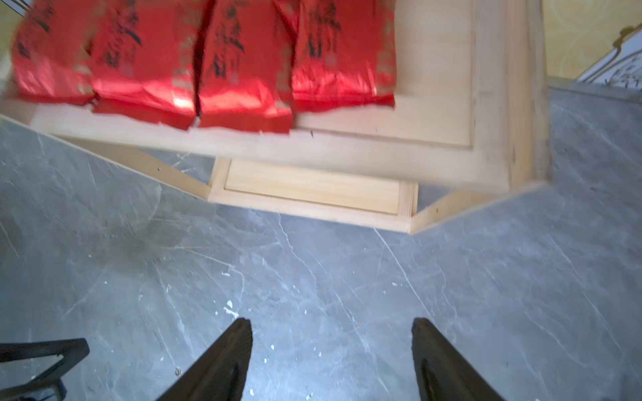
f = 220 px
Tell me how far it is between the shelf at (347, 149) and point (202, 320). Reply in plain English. Straight-line distance, the shelf at (347, 149) to point (202, 320): 32.5 cm.
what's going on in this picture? a pale wooden shelf holding shiny red packets stands over a grey marble-look surface, with dark gripper fingers at the bottom edge.
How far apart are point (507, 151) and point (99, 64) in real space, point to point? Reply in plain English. The real-world distance between point (507, 151) and point (99, 64) is approximately 23.9 cm.
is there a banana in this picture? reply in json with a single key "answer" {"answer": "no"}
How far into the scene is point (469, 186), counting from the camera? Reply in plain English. Looking through the camera, point (469, 186) is about 12.8 cm away.
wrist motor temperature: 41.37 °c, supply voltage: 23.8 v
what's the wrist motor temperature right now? the wrist motor is at 41.37 °c.
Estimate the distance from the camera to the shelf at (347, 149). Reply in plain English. As far as I can tell, the shelf at (347, 149) is 13.5 cm from the camera.
